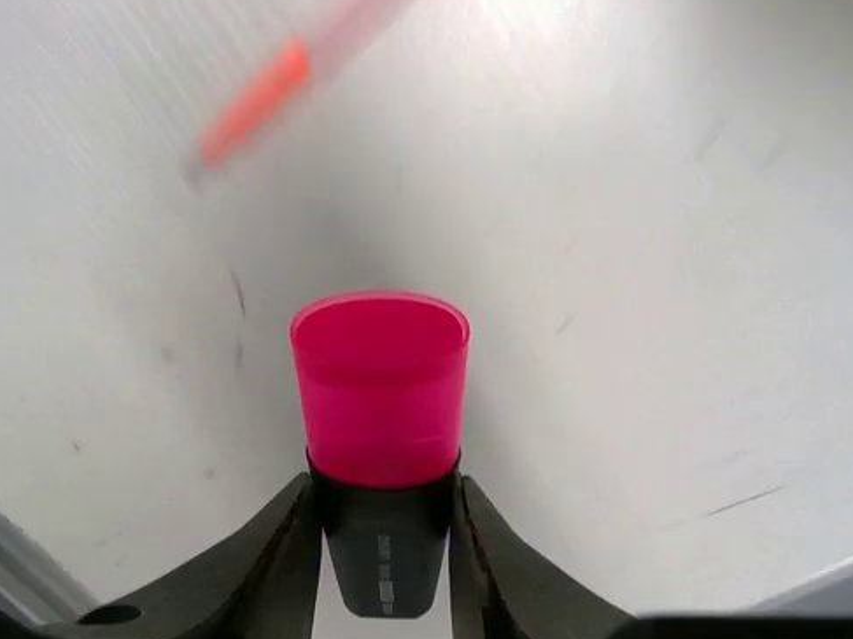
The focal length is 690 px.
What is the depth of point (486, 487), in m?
0.273
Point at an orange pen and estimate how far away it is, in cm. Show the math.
Position in the image: (310, 58)
Edges: (286, 46), (314, 81)
Span in the image = √((314 − 286)² + (81 − 46)²) = 45 px
Real span ≈ 1.3 cm
Distance from the camera = focal length × real span ÷ span in the image = 690 × 1.3 ÷ 45 = 19.9 cm
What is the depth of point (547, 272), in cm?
23.2
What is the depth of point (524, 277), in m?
0.233
